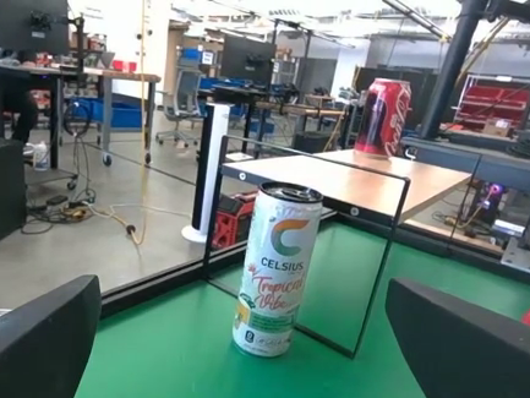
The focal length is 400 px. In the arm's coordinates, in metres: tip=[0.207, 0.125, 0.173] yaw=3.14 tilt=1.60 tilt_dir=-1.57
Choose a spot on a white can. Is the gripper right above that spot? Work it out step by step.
White can: pixel (288, 203)
Going straight down, the gripper lands: below the picture
Gap right in the picture: about 0.055 m
Gap up in the picture: about 0.203 m
Picture right, in the arm's axes = (cos(yaw), sin(yaw)) = (cos(3.14), sin(3.14)) = (-1.000, 0.002)
Picture up, in the arm's axes = (-sin(yaw), cos(yaw)) = (-0.002, -1.000)
Move = gap right * picture right + gap up * picture up = 0.055 * (-1.000, 0.002) + 0.203 * (-0.002, -1.000) = (-0.055, -0.203) m
Target = tip + move = (0.207, 0.125) + (-0.055, -0.203) = (0.152, -0.078) m
Length of the move = sqrt((-0.055)^2 + (-0.203)^2) = 0.210 m
Lined up (within 0.02 m)? 0.210 >= 0.02, so no
